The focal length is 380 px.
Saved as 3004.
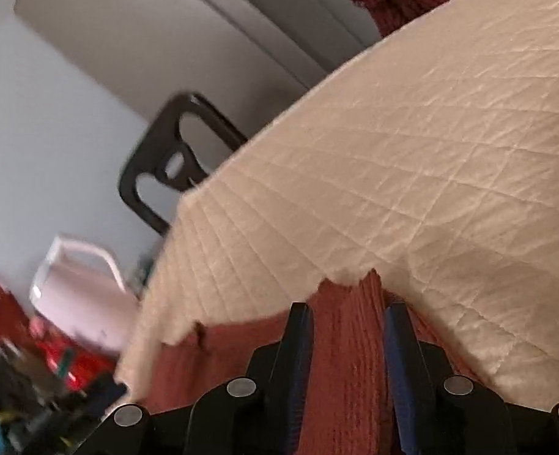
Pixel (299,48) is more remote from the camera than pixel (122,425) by 90.3 centimetres.
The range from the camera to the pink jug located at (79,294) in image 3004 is 59.1 centimetres.
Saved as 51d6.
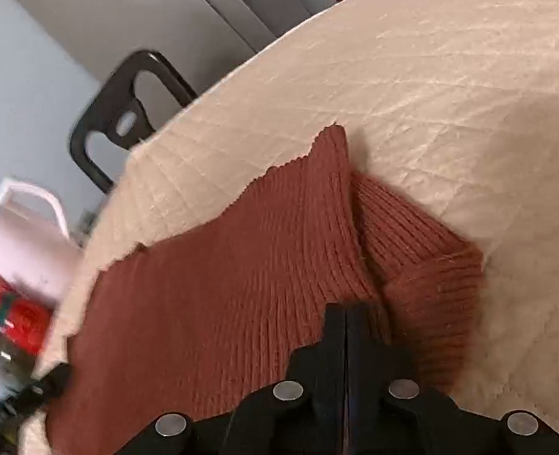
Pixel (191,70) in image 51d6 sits 112.5 centimetres from the camera.
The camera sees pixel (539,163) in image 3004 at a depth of 15.3 centimetres.
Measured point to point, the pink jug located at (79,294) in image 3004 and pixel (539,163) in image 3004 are 67.0 centimetres apart.
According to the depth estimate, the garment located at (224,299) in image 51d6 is 18.9 centimetres from the camera.
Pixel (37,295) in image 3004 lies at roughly 57.4 centimetres from the camera.
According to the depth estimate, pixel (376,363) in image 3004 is 15.5 centimetres from the camera.
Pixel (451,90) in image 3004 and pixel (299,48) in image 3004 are 82.5 centimetres apart.
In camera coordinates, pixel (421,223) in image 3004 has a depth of 20.5 centimetres.
